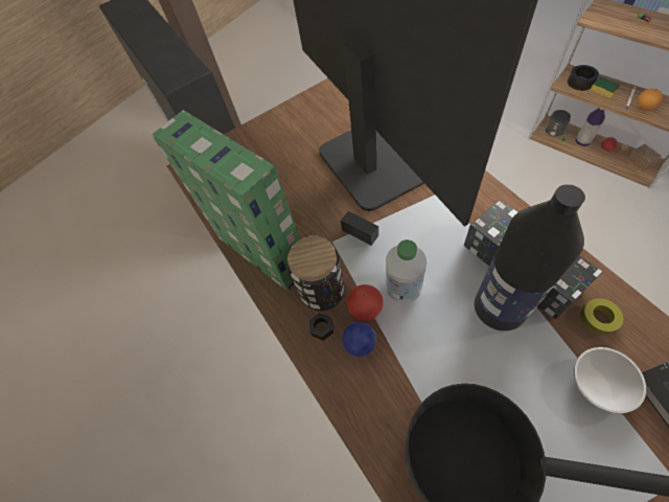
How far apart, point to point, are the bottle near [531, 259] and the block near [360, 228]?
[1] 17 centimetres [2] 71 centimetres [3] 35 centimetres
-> 3
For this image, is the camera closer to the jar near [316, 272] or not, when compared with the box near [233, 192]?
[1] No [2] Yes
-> 1
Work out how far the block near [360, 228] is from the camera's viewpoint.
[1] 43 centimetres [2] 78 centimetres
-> 2
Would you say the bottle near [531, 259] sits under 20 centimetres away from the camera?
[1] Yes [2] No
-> 2
